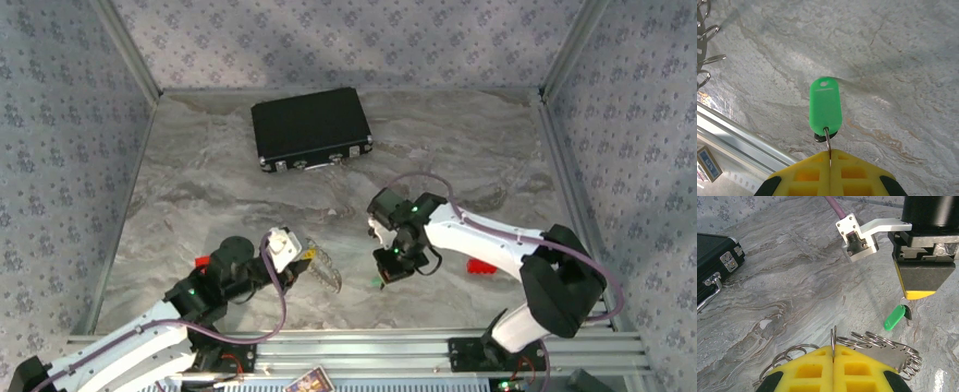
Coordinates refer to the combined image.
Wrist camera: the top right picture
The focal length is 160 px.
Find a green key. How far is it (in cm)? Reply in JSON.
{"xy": [825, 107], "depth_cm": 10.8}
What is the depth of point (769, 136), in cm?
18.4
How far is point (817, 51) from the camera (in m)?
0.121
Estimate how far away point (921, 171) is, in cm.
14.4
